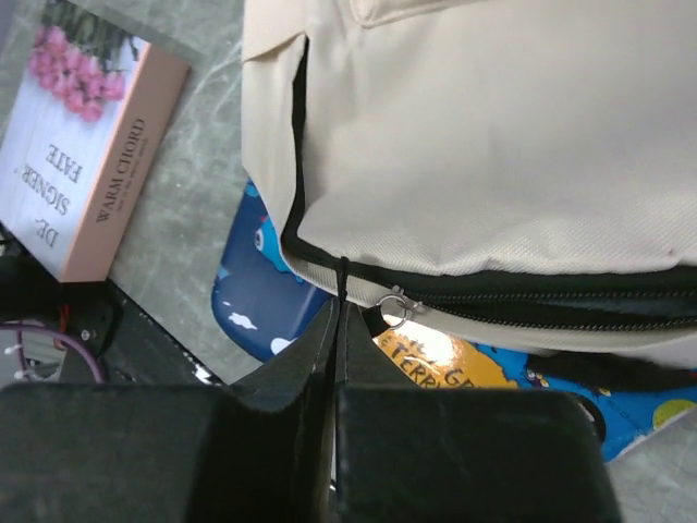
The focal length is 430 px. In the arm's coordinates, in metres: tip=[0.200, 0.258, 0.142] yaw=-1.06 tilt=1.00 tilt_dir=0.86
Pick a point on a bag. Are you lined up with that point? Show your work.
Bag: at (492, 153)
Where the gripper would land if lowered vertically: (393, 304)
Gap right in the image ≈ 0.036 m
Gap up in the image ≈ 0.072 m
Image right, in the arm's axes = (cos(yaw), sin(yaw)) = (cos(-1.06), sin(-1.06)) = (0.489, -0.872)
Image up, in the arm's axes = (-sin(yaw), cos(yaw)) = (0.872, 0.489)
Move = gap right × image right + gap up × image up = 0.036 × (0.489, -0.872) + 0.072 × (0.872, 0.489) = (0.080, 0.004) m
Target = tip + move = (0.200, 0.258) + (0.080, 0.004) = (0.280, 0.262) m
Distance to move = √(0.080² + 0.004²) = 0.080 m
Lined up (within 0.02 m)? 0.080 ≥ 0.02, so no
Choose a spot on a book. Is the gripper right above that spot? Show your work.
Book: at (98, 95)
Where the gripper would land if lowered vertically: (393, 304)
Gap right in the image ≈ -0.282 m
Gap up in the image ≈ 0.162 m
Image right, in the arm's axes = (cos(yaw), sin(yaw)) = (cos(-1.06), sin(-1.06)) = (0.489, -0.872)
Image up, in the arm's axes = (-sin(yaw), cos(yaw)) = (0.872, 0.489)
Move = gap right × image right + gap up × image up = -0.282 × (0.489, -0.872) + 0.162 × (0.872, 0.489) = (0.003, 0.325) m
Target = tip + move = (0.200, 0.258) + (0.003, 0.325) = (0.203, 0.583) m
Distance to move = √(0.003² + 0.325²) = 0.325 m
Lined up (within 0.02 m)? 0.325 ≥ 0.02, so no
